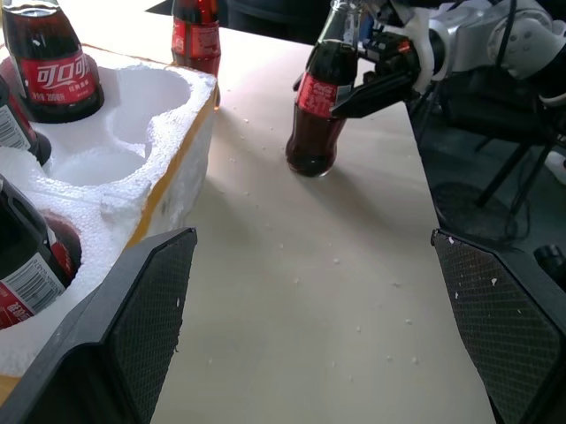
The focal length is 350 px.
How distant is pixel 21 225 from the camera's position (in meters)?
0.133

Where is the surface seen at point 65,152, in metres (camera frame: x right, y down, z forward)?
(-0.150, -0.043, 0.239)

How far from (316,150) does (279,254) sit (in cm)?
12.0

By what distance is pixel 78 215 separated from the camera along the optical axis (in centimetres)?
16.9

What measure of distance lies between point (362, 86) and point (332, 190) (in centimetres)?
10.4

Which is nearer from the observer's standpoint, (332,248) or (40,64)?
(40,64)

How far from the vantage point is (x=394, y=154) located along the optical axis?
422 millimetres

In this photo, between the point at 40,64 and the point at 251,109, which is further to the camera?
the point at 251,109

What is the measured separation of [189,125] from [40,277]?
0.412 feet

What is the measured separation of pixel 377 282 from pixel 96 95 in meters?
0.266

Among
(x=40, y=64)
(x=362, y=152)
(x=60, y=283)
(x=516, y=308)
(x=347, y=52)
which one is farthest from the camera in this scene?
(x=362, y=152)

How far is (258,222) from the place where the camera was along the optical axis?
31.1cm

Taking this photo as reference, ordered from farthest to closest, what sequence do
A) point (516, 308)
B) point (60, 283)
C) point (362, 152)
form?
point (362, 152) > point (60, 283) > point (516, 308)

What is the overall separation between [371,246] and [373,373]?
0.114 m

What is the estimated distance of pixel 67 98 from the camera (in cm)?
25.1

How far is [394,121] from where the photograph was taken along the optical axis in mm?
480

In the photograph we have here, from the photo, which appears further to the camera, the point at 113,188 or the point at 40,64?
the point at 40,64

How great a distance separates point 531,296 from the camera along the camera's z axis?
64 mm

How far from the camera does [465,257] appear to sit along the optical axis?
8.2 cm

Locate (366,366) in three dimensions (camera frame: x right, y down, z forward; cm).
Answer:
(5.7, 10.4, 23.5)

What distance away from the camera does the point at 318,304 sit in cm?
26.3

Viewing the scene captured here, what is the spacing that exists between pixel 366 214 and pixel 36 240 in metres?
0.271

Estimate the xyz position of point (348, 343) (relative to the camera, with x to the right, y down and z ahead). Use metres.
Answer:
(0.046, 0.091, 0.245)
